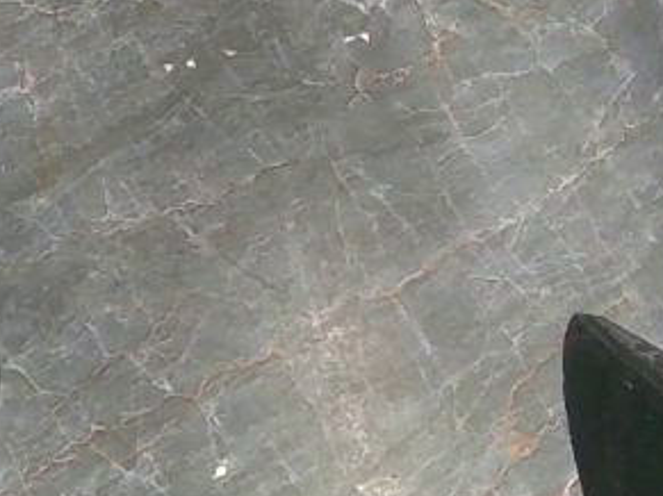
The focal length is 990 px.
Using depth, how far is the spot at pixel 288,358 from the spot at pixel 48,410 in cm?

about 8 cm

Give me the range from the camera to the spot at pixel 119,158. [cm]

about 31 cm

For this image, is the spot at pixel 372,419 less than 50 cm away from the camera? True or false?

true

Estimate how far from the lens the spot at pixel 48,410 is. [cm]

about 30 cm

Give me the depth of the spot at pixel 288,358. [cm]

about 33 cm

